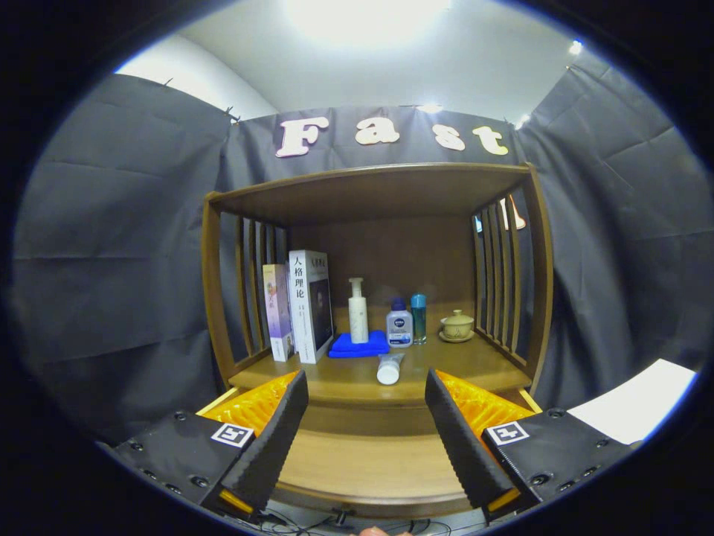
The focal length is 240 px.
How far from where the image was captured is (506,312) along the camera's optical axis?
0.410 metres

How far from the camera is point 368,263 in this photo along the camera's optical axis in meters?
0.680

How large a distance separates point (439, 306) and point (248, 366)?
20.27 inches

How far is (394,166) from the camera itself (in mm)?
326

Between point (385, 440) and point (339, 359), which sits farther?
point (339, 359)

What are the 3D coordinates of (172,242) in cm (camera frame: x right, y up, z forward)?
(-75.7, 13.0, 78.6)

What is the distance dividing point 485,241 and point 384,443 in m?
0.530

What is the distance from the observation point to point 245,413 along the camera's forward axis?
82 mm

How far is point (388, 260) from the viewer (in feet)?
2.199

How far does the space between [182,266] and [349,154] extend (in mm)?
885

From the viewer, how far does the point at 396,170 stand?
0.327 m

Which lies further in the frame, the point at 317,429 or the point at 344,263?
the point at 344,263

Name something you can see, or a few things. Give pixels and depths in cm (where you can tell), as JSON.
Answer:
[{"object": "small white-capped blue bottle", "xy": [399, 324], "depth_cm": 54.7}, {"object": "countertop", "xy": [468, 368], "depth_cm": 37.5}, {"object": "drawer", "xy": [368, 465]}, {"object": "saucer", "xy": [457, 340], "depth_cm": 51.8}, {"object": "blue folded cloth", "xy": [350, 349], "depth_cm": 50.8}, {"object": "white pump bottle", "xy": [357, 311], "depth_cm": 58.6}]

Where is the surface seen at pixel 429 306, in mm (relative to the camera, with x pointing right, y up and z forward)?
(199, -120, 643)

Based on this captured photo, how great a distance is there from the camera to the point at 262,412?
0.283ft

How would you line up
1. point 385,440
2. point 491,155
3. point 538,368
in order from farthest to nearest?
1. point 491,155
2. point 385,440
3. point 538,368

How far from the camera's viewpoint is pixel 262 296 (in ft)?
1.736

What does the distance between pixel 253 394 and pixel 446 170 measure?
36.8 cm
